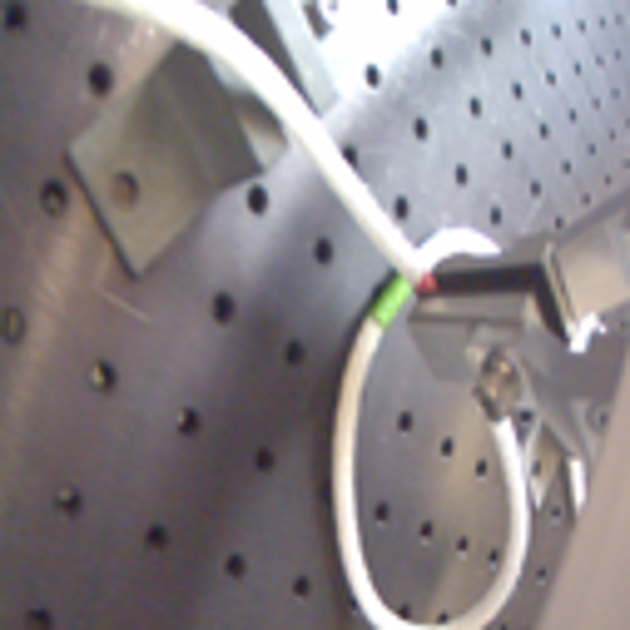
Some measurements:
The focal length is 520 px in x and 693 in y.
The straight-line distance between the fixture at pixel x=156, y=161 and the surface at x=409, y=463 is 11 centimeters.
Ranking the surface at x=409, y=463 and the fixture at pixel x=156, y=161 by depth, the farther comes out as the surface at x=409, y=463.
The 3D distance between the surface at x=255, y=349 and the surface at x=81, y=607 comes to 7 centimeters.
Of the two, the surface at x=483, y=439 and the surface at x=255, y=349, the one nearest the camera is the surface at x=255, y=349.
